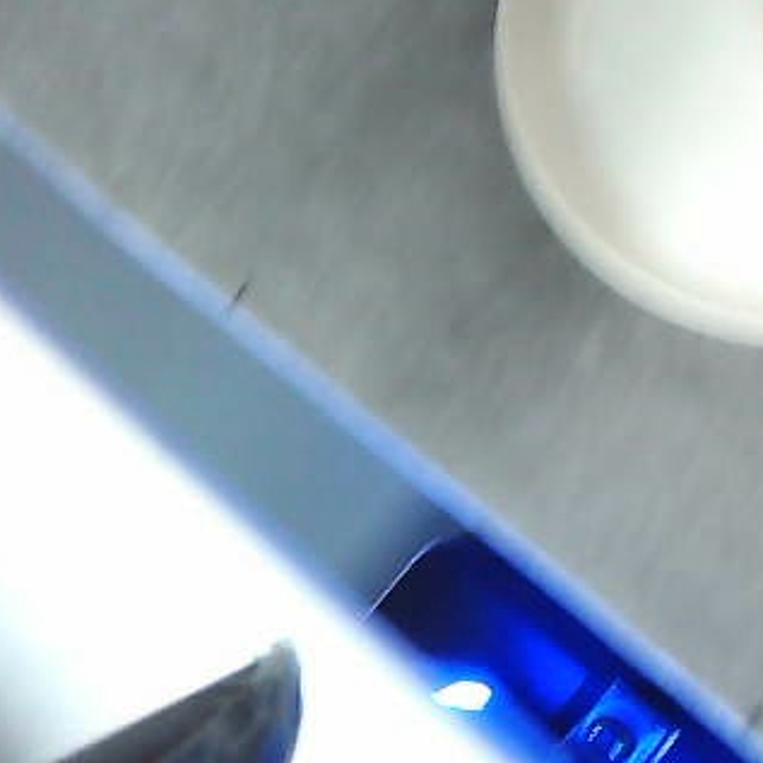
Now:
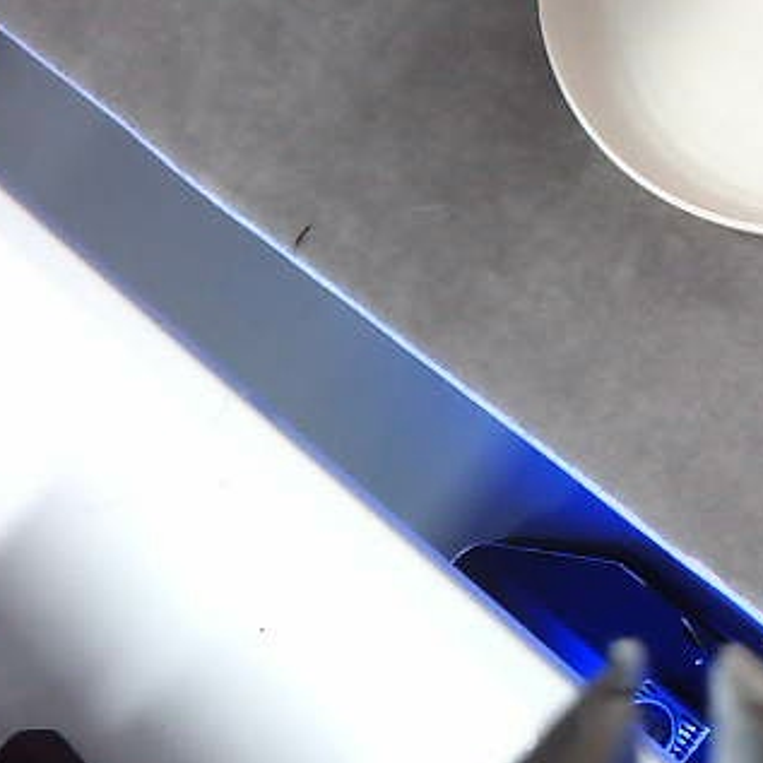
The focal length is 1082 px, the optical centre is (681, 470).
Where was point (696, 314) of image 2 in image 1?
[667, 403]
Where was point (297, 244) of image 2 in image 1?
[234, 302]
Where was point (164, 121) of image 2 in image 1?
[87, 162]
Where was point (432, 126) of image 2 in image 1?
[382, 181]
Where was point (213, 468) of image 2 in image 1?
[134, 552]
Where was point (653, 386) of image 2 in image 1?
[619, 481]
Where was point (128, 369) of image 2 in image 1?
[42, 437]
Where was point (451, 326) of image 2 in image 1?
[399, 405]
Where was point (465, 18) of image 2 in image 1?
[421, 63]
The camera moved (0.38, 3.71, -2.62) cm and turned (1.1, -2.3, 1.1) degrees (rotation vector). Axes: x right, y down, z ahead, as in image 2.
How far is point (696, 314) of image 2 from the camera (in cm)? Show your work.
Match in image 1: (667, 403)
Lens distortion: small
Corrected for the turn = (667, 403) rotated by (-1.1, 2.3, -1.1) degrees = (709, 424)
Parallax in y = 424 - 314 = 110 px
Pixels from centre = 424 - 470 = -46 px
Depth = (focal length · move down - pixels from centre · move ahead) / parallax = (1082 · 3.71 - (-46) · (-2.62)) / 110 = (4014.22 - 120.52) / 110 = 3893.7 / 110 = 35.4 cm
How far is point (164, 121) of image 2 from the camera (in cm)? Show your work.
Match in image 1: (87, 162)
Lens distortion: small
Corrected for the turn = (87, 162) rotated by (-1.1, 2.3, -1.1) degrees = (140, 201)
Parallax in y = 201 - 121 = 80 px
Pixels from centre = 201 - 470 = -269 px
Depth = (focal length · move down - pixels from centre · move ahead) / parallax = (1082 · 3.71 - (-269) · (-2.62)) / 80 = (4014.22 - 704.78) / 80 = 3309.44 / 80 = 41.4 cm
